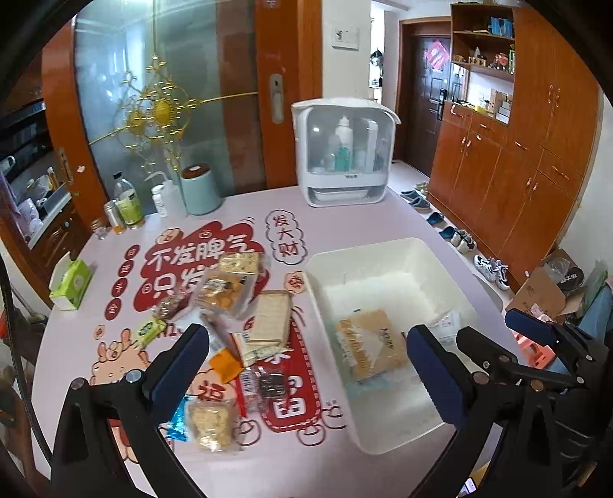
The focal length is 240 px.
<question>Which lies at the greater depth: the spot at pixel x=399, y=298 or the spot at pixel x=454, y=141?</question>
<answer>the spot at pixel x=454, y=141</answer>
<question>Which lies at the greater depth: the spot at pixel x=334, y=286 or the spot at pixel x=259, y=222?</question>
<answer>the spot at pixel x=259, y=222</answer>
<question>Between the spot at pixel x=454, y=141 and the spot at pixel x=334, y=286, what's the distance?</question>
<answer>195.2cm</answer>
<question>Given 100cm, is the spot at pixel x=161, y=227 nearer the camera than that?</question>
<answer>yes</answer>
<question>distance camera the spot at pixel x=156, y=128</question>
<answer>53.0cm</answer>
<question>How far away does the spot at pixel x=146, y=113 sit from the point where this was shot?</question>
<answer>48.7cm</answer>
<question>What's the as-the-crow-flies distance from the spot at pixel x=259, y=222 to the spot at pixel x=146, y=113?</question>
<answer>50.7cm</answer>
